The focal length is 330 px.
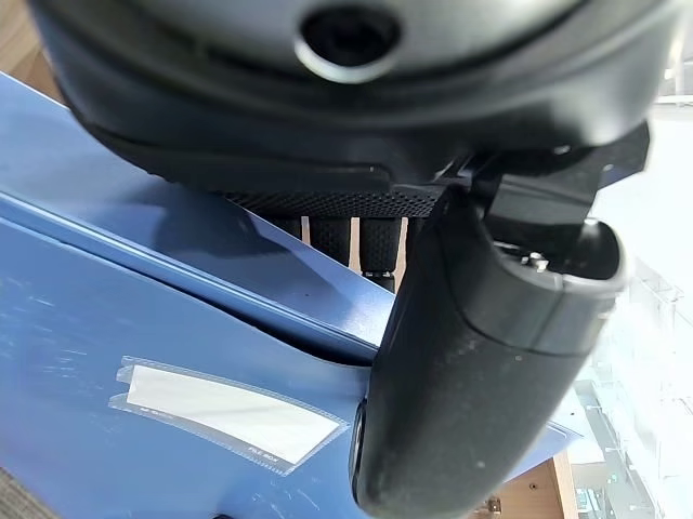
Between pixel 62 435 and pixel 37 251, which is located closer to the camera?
pixel 37 251

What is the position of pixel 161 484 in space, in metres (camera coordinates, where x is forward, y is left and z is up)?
(0.161, 0.098, -0.104)

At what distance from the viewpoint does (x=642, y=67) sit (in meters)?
0.045

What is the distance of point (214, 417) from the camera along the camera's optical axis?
0.381 ft

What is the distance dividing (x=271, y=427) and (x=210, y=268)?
0.220 ft

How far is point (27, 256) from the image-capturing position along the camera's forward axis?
8.0 centimetres

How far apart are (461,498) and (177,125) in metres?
0.104

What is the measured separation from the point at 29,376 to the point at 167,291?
0.074 m

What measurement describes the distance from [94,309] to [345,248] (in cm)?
9.0

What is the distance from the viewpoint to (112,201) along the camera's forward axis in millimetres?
85

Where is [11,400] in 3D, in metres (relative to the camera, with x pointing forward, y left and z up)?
(0.116, 0.126, -0.046)

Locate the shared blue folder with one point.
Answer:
(130, 324)

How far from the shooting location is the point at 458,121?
0.050 metres

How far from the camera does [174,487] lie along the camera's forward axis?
0.161 m

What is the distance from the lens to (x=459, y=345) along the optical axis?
0.064 metres

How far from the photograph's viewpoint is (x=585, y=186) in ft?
0.188

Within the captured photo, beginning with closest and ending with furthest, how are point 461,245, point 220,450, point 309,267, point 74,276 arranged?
1. point 461,245
2. point 74,276
3. point 309,267
4. point 220,450

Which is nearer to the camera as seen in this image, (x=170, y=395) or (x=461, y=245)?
(x=461, y=245)
